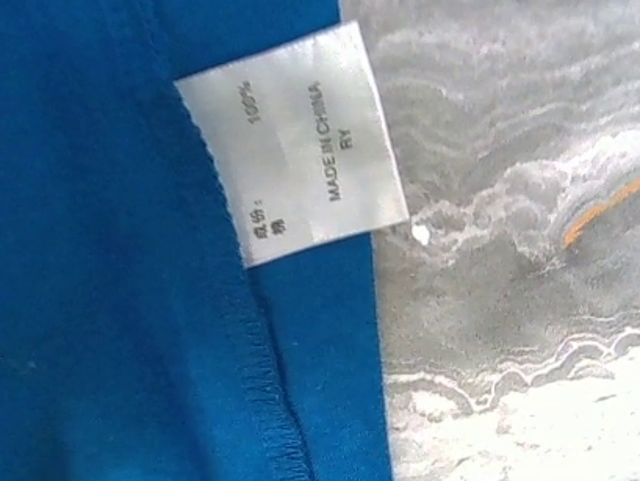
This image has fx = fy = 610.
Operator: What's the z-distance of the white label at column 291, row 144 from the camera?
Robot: 3.9 in
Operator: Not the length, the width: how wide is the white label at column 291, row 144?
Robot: 1.1 in
